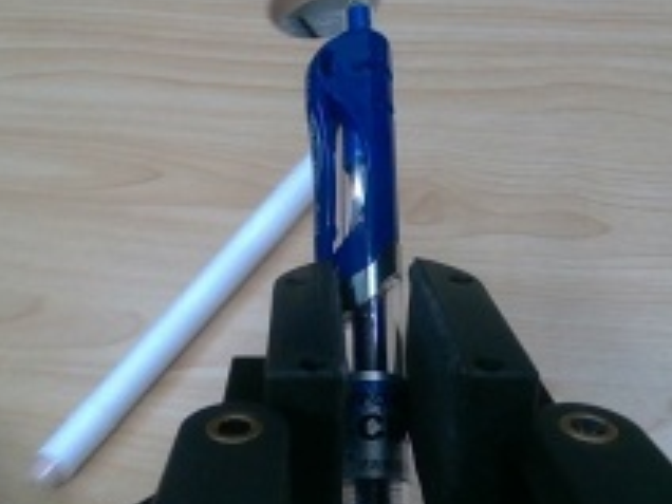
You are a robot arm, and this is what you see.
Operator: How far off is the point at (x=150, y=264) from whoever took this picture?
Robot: about 24.5 cm
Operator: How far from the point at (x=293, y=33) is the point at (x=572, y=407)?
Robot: about 25.5 cm
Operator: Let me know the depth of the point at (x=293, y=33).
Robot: about 30.2 cm
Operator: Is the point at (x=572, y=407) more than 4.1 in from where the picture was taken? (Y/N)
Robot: N
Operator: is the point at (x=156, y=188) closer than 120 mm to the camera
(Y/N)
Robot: N
